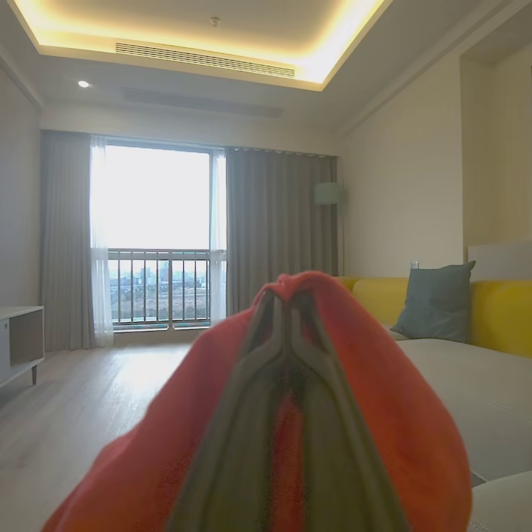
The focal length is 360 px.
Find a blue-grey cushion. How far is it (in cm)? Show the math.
Pixel: (435, 315)
Opposite edges: (405, 297), (470, 301)
Size in the image = sqrt((470 - 405)^2 + (301 - 297)^2) = 65 px
True size: about 35.7 cm
Distance = focal length * true size / size in the image = 360 * 35.7 / 65 = 197.7 cm
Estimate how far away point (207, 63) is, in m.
2.812
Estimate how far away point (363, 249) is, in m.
3.483
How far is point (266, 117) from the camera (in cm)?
354.8
